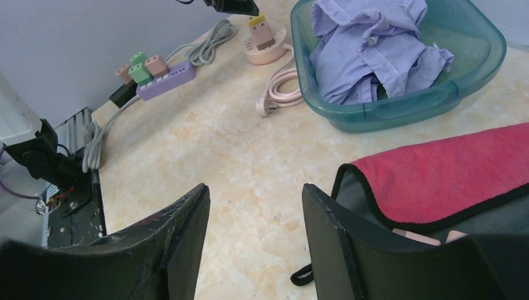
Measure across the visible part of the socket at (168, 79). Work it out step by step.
True size ≈ 16.3 cm
Endpoints: (138, 95), (194, 67)
Size in pixels = √((194 − 138)² + (95 − 67)²) = 63 px
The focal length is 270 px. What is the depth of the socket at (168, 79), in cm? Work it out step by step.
Depth = focal length × true size / size in pixels = 270 × 16.3 / 63 = 69.9 cm
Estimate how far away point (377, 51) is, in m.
0.395
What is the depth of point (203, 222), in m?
0.134
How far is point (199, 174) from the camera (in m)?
0.483
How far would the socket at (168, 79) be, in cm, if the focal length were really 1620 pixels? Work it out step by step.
Depth = focal length × true size / size in pixels = 1620 × 16.3 / 63 = 419.1 cm
